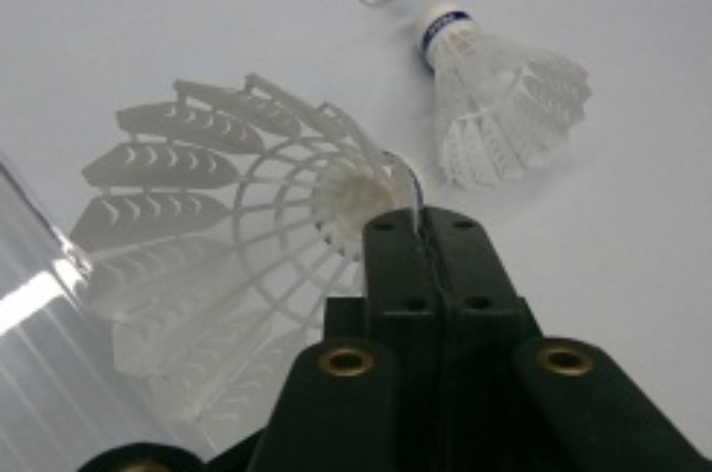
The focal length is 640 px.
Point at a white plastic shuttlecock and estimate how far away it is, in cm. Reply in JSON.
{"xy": [509, 85], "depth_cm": 26.4}
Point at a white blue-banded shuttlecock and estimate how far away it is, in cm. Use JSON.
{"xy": [217, 237], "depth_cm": 15.9}
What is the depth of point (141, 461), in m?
0.064
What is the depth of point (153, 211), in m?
0.153
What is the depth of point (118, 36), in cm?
25.3
